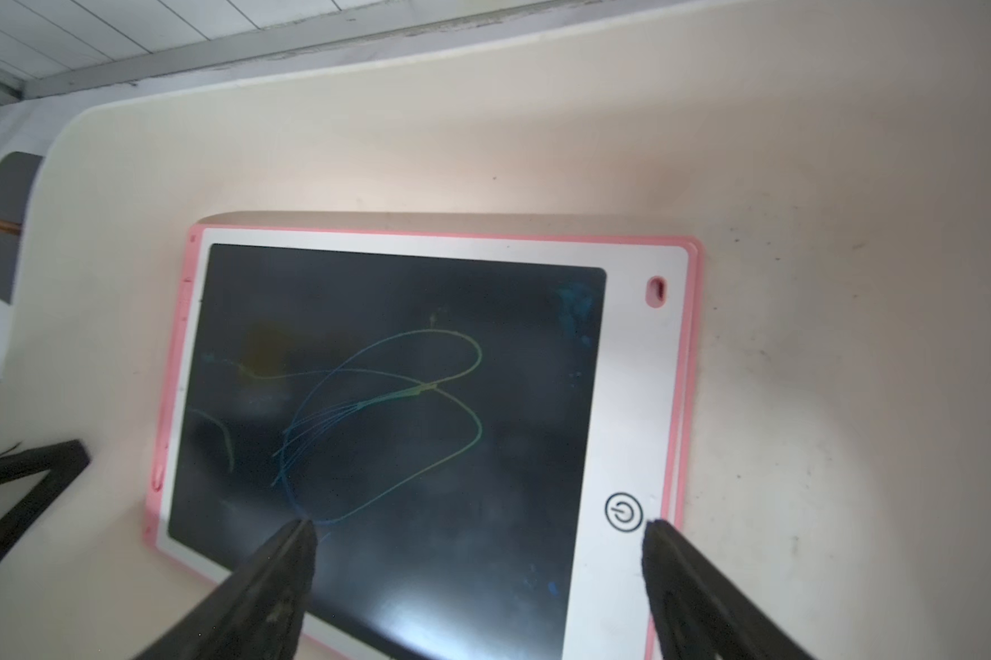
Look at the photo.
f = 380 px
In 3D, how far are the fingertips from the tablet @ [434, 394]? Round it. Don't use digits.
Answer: eight centimetres
